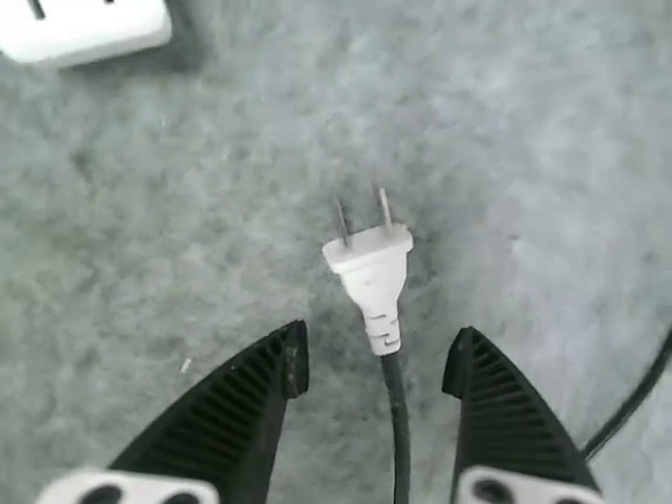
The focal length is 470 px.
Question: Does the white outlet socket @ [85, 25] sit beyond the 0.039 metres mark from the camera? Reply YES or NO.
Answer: YES.

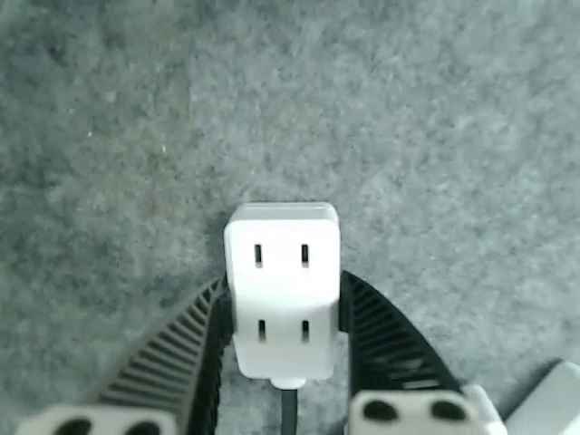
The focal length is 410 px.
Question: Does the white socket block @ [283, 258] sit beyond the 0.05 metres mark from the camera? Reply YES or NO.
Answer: YES.

